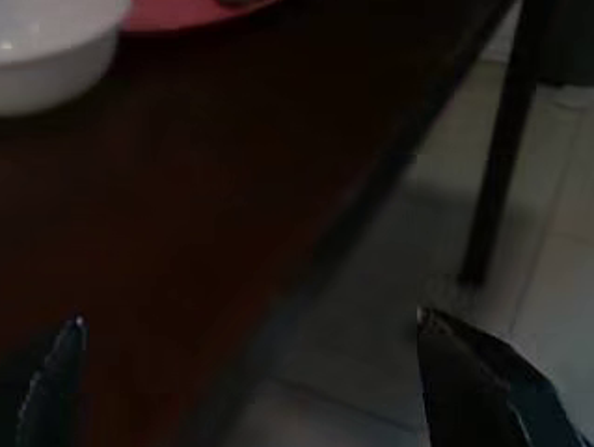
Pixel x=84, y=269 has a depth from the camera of 0.34 m.
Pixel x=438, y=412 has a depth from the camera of 0.11 m.
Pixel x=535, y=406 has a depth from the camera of 0.09 m.
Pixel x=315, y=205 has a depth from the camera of 0.37 m.
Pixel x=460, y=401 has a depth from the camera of 0.10 m.
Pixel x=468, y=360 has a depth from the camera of 0.10 m.
